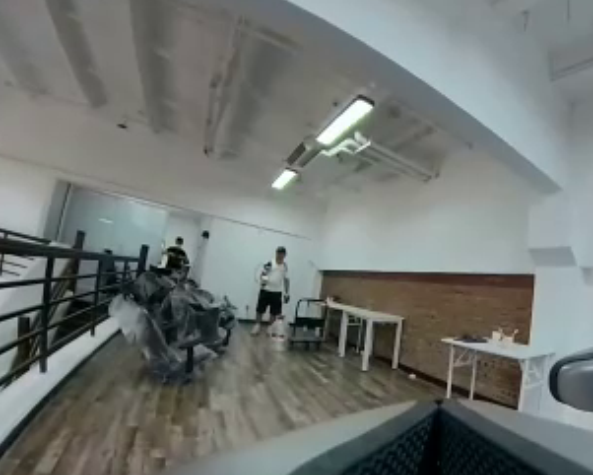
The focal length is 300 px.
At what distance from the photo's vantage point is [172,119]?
18.494ft

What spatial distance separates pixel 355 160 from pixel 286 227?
2.297 meters

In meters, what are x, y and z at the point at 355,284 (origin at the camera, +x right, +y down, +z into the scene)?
(1.027, 0.856, 5.341)

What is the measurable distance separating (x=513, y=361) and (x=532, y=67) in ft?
8.827

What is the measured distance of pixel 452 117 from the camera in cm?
146.4

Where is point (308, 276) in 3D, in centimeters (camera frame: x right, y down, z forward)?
(22.4, 81.3, 636.0)

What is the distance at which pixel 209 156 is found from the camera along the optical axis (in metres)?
6.305

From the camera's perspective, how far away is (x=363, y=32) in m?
1.204

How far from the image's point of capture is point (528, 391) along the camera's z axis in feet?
5.589

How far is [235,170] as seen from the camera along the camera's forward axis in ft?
20.856

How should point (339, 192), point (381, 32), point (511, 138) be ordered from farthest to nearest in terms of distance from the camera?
1. point (339, 192)
2. point (511, 138)
3. point (381, 32)

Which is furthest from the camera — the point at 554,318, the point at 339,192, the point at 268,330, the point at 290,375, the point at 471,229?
the point at 339,192

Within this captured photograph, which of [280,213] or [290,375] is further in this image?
[280,213]

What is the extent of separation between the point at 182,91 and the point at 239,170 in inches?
79.86

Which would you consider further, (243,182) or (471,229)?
(243,182)

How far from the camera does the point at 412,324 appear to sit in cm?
368.0

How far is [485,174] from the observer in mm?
2863

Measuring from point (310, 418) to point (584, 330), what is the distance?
7.738 feet

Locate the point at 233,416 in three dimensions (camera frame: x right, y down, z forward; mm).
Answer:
(-562, 1312, 2180)

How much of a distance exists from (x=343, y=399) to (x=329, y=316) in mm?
2792

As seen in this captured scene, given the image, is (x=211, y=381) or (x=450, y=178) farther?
(x=450, y=178)

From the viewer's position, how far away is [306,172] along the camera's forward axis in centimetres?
579.6

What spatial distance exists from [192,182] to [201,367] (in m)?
3.912
